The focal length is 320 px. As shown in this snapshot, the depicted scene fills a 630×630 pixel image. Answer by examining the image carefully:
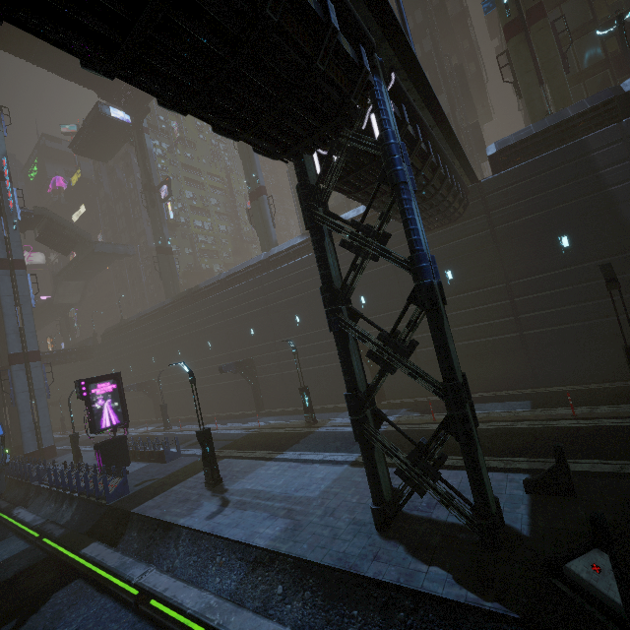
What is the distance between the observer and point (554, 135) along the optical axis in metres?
16.5

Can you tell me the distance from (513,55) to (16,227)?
4393 cm

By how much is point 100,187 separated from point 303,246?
204 feet

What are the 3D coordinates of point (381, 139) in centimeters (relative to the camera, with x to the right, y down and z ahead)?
(157, -415, 743)

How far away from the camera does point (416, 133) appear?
9.92 meters

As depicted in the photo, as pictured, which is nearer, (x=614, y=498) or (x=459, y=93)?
(x=614, y=498)

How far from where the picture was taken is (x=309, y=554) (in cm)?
805

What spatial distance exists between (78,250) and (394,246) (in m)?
50.4

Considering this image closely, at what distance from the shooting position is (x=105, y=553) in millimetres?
11070

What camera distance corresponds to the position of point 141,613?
8828mm

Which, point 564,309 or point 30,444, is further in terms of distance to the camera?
point 30,444

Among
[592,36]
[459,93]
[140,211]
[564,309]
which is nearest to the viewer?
[564,309]

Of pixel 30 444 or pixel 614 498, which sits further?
pixel 30 444

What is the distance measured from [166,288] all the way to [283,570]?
40.2m

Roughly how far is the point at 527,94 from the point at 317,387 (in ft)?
80.3

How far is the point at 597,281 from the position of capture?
607 inches

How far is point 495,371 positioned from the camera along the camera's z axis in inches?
720

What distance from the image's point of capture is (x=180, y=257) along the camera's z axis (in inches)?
2281

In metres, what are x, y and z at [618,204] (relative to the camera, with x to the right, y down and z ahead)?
(14.28, -5.21, 14.81)

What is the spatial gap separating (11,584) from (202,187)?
222 feet

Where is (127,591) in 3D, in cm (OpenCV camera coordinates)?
(-574, 845, 964)

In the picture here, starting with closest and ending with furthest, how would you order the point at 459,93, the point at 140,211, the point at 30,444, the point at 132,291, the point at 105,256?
1. the point at 30,444
2. the point at 459,93
3. the point at 105,256
4. the point at 140,211
5. the point at 132,291

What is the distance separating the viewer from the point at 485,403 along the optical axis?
54.6ft
